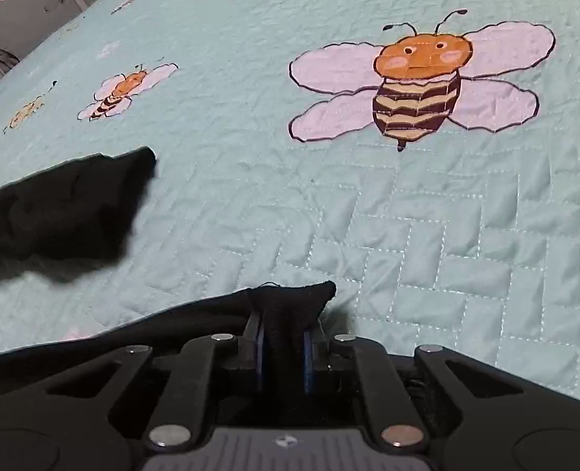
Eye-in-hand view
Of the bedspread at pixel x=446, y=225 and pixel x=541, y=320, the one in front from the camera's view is pixel x=541, y=320.
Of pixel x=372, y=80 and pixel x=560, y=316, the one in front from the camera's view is pixel x=560, y=316.
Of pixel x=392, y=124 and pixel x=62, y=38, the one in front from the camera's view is pixel x=392, y=124.
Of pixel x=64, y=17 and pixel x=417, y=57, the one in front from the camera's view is pixel x=417, y=57.
